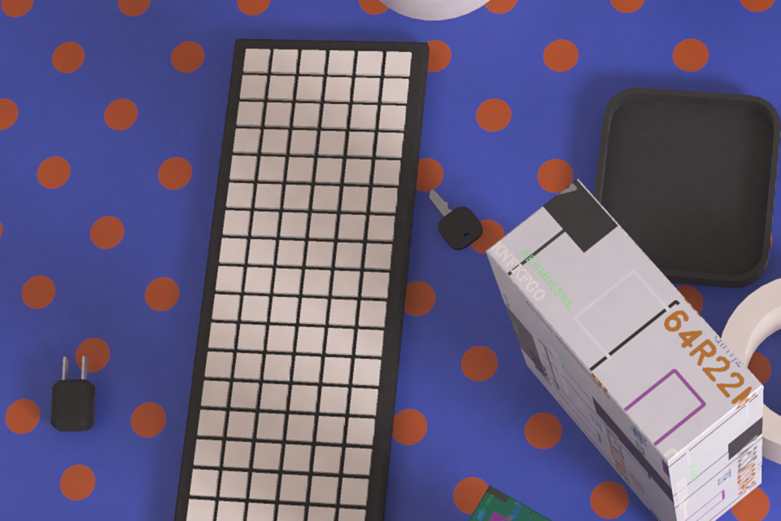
Question: I'd like the distance from the camera to the plug @ column 73, row 401. (Unit: cm)
Answer: approx. 132 centimeters

Question: Compute the depth of the keyboard @ column 305, row 283 in camera coordinates. (Unit: cm)
Answer: approx. 133 centimeters

Question: Quick one: depth of pixel column 230, row 116, in cm?
Answer: approx. 138 centimeters

